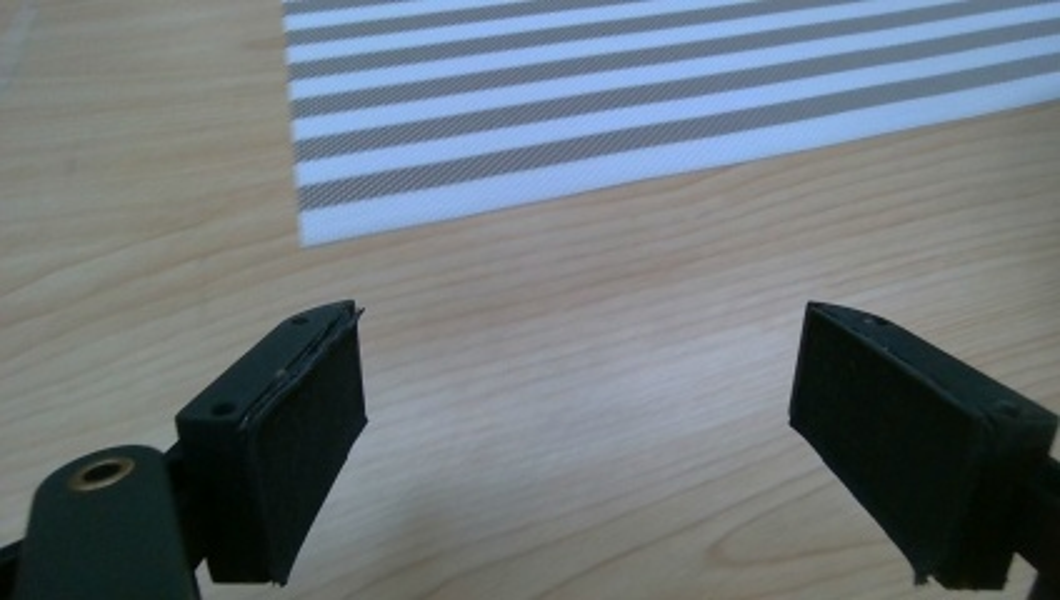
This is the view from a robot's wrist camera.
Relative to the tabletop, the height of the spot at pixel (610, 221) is 0.0 centimeters.
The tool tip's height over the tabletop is 3.6 centimeters.
